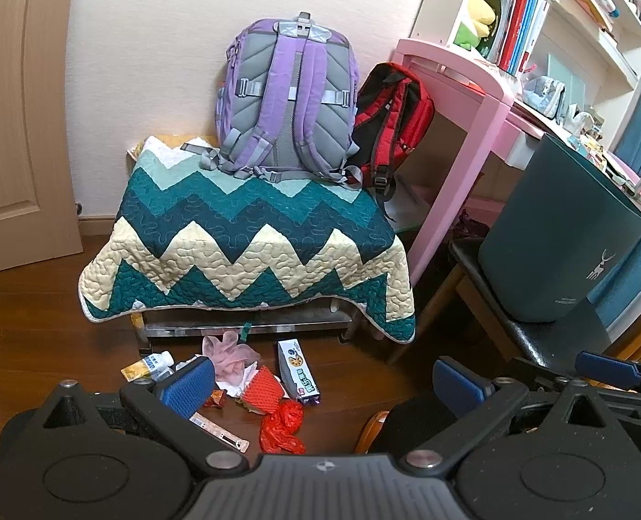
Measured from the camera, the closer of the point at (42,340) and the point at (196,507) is the point at (196,507).
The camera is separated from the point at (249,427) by 68.2 cm.
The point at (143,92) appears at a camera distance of 74.8 cm.
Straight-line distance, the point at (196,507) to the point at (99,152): 105.3 cm.
